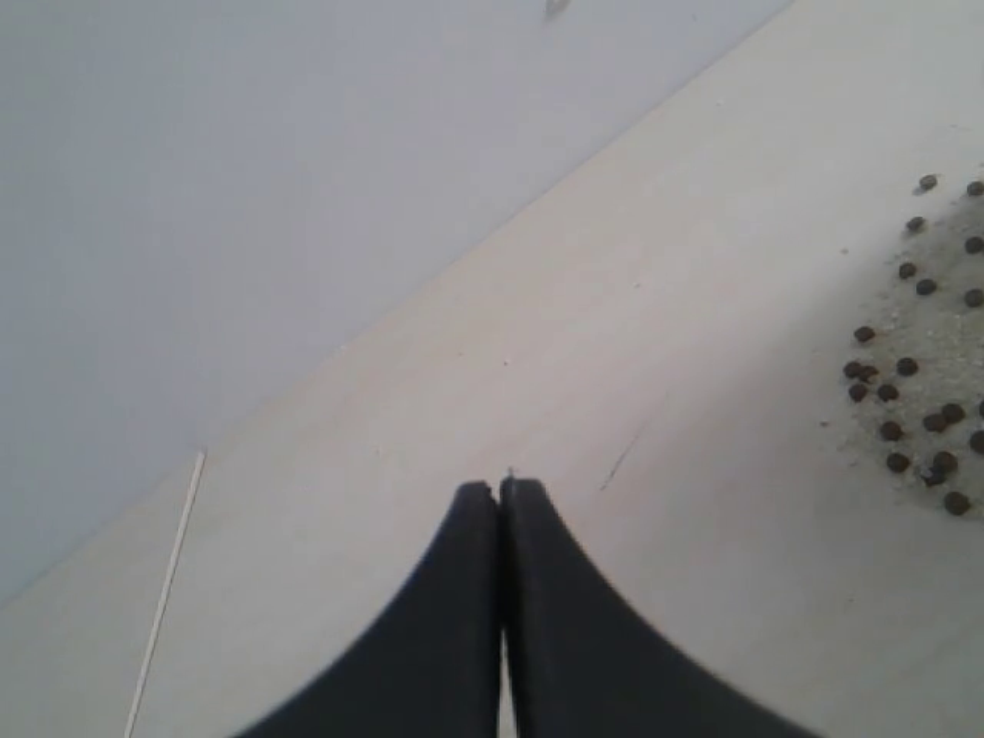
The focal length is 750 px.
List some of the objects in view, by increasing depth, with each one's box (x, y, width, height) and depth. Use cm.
1. dark brown bead: [942, 492, 30, 25]; 26.8 cm
2. dark brown bead: [919, 467, 27, 20]; 28.0 cm
3. dark brown bead: [932, 450, 26, 25]; 28.1 cm
4. dark brown bead: [886, 452, 24, 22]; 29.1 cm
5. dark brown bead: [941, 403, 25, 21]; 29.3 cm
6. dark brown bead: [922, 414, 25, 20]; 29.5 cm
7. dark brown bead: [879, 421, 25, 20]; 30.4 cm
8. dark brown bead: [896, 357, 23, 20]; 31.9 cm
9. dark brown bead: [964, 288, 20, 20]; 32.4 cm

